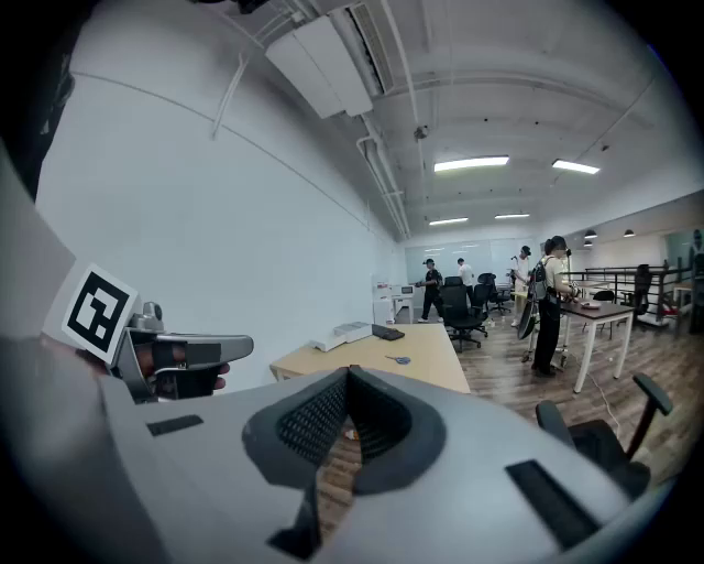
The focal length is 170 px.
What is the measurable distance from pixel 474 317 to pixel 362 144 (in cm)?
294.6

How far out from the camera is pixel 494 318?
10.660ft

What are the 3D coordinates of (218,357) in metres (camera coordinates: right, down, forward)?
(-0.133, 0.073, 0.132)

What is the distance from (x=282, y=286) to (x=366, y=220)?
7.219 ft

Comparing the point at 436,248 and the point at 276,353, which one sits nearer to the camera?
the point at 276,353

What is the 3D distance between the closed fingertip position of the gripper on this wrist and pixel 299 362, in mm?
898

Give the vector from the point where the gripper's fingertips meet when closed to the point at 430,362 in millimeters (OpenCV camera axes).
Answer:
(399, 335, 631)

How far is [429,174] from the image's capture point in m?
3.307

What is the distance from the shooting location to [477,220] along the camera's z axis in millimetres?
4414

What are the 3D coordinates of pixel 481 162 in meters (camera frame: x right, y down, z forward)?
(1.858, -1.757, 1.698)

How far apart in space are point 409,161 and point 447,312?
3.040m

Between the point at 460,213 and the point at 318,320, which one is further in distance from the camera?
the point at 460,213

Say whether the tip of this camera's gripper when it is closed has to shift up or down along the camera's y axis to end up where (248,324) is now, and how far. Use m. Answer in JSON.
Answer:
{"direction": "down", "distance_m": 0.151}

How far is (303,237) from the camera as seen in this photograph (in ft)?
4.023

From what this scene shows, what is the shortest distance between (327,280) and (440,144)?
10.526 feet

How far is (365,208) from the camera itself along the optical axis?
2.763 meters

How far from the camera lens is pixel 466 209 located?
4.520 metres

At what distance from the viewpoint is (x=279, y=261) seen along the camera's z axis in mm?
1004

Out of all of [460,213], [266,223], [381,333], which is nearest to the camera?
[266,223]

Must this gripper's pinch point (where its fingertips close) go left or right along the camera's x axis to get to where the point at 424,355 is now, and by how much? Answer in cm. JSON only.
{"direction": "right", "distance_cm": 40.2}

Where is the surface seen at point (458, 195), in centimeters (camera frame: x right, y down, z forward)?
(320.6, -269.5, 415.5)

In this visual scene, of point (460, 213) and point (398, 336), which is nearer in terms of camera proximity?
point (398, 336)

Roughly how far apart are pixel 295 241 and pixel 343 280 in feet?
2.567

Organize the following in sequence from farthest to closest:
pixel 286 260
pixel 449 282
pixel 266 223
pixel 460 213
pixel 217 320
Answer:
1. pixel 460 213
2. pixel 449 282
3. pixel 286 260
4. pixel 266 223
5. pixel 217 320

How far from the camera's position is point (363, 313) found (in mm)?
2289

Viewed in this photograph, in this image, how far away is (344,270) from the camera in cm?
186.0

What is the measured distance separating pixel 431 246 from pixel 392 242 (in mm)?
1509
